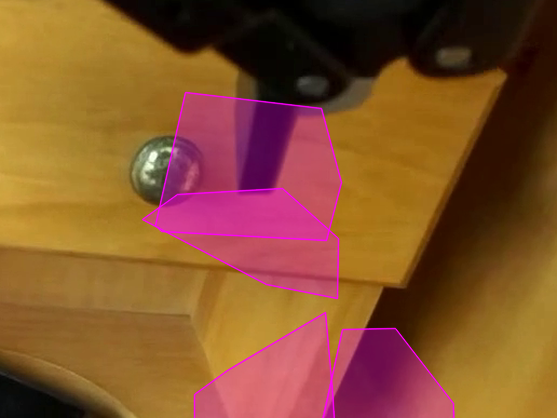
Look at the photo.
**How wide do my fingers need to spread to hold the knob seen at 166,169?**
0.8 in

